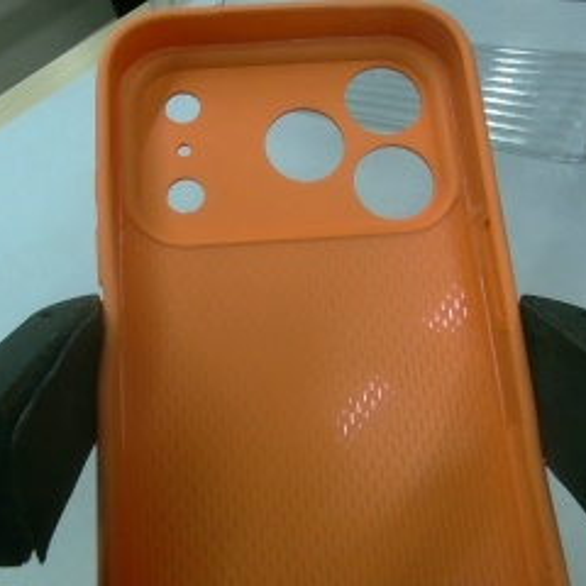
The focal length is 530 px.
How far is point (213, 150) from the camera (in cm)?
10.1
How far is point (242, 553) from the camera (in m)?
0.085
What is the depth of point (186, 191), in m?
0.101
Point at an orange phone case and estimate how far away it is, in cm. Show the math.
Location: (318, 448)
Edges: (106, 296), (514, 291)
Span in pixels = √((514 - 106)² + (296 - 291)²) = 408 px
True span ≈ 6.8 cm
Distance = focal length · true span / span in pixels = 530 · 6.8 / 408 = 8.8 cm
